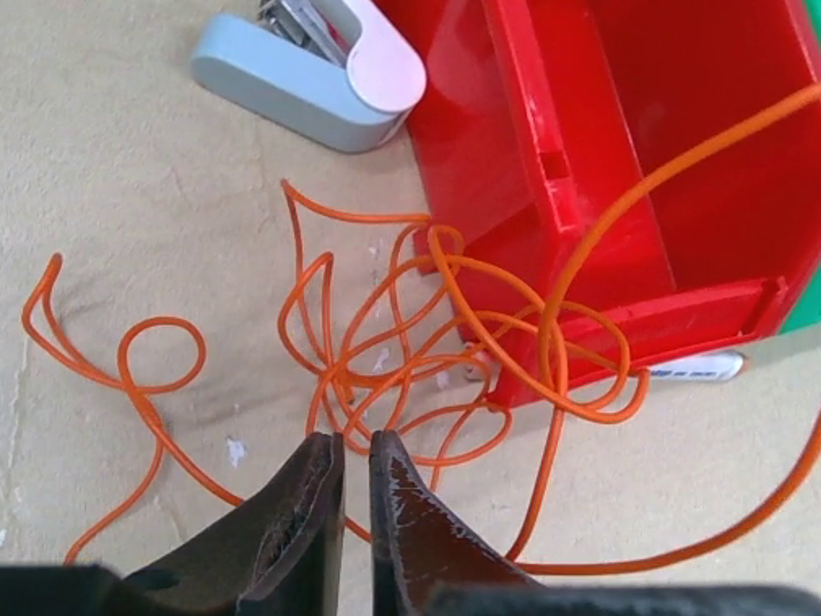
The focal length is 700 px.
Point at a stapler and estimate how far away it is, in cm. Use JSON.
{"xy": [317, 67], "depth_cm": 21.2}
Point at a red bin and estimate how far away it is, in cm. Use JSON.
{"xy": [603, 43], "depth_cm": 28.8}
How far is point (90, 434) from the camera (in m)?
0.19
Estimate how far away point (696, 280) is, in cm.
26.8
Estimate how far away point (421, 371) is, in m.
0.23
